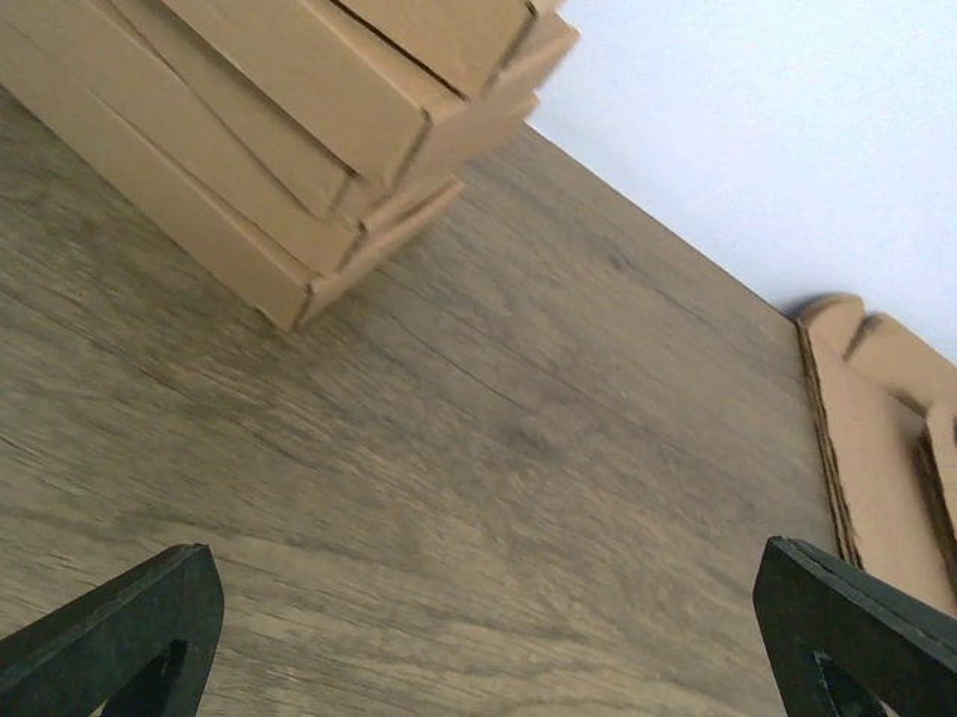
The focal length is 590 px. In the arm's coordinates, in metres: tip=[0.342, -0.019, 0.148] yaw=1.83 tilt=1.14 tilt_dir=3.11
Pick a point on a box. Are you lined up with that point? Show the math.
Box: at (464, 38)
Where the gripper would land if lowered vertically: (267, 678)
Offset right in the image: about -0.015 m (measured in the arm's xy plane; from this camera angle, the point appears right of the landing spot)
Offset up in the image: about 0.142 m
Image right, in the arm's axes = (cos(yaw), sin(yaw)) = (cos(1.83), sin(1.83)) = (-0.256, 0.967)
Image up, in the arm's axes = (-sin(yaw), cos(yaw)) = (-0.967, -0.256)
Move = offset right * image right + offset up * image up = -0.015 * (-0.256, 0.967) + 0.142 * (-0.967, -0.256) = (-0.133, -0.051) m
Goal = tip + move = (0.342, -0.019) + (-0.133, -0.051) = (0.209, -0.070) m
Distance to move = sqrt((-0.133)^2 + (-0.051)^2) = 0.142 m
Lined up (within 0.02 m)? 0.142 >= 0.02, so no
